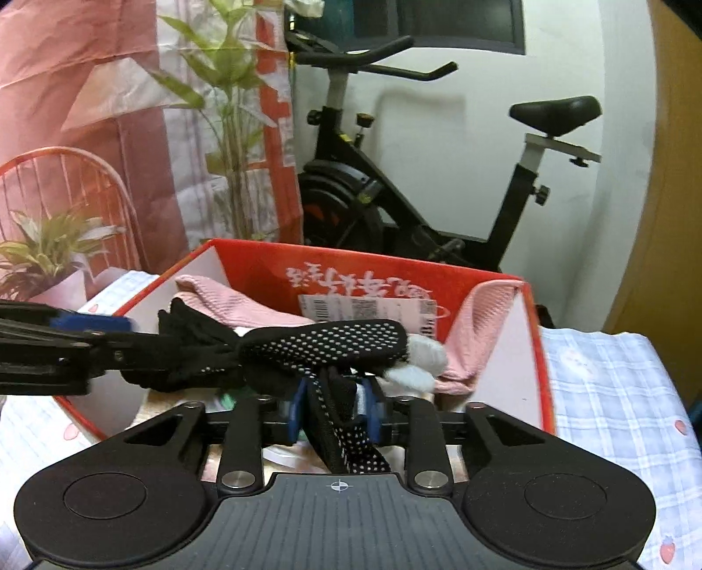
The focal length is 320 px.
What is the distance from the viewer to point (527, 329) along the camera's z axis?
19.5 centimetres

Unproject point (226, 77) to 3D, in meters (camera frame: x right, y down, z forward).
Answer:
(-0.259, -0.542, 0.600)

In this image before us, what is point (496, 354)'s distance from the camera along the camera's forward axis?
0.224 m

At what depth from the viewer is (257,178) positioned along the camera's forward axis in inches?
31.64

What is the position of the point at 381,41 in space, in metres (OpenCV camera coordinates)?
(0.175, -1.048, 0.971)

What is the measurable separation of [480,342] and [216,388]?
191 mm

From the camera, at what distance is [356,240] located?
103.7cm

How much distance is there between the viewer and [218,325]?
0.198 metres

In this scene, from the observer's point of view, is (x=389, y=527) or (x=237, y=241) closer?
(x=389, y=527)

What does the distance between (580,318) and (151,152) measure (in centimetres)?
115.8

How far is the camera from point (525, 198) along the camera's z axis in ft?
2.257

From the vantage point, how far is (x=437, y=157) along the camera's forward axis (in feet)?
3.341

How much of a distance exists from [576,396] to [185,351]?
371 mm

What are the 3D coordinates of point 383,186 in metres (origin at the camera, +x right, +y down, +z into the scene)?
(0.136, -0.354, 0.910)

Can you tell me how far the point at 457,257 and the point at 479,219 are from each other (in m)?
0.469

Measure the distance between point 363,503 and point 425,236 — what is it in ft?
2.355

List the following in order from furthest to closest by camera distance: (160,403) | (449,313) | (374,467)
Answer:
(449,313)
(160,403)
(374,467)

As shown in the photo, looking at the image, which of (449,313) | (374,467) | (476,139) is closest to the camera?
(374,467)

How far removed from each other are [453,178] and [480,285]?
0.942m

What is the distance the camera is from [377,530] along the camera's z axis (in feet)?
0.145

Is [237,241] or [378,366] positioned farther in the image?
[237,241]

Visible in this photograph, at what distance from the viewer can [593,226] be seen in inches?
29.99

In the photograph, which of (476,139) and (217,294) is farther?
(476,139)
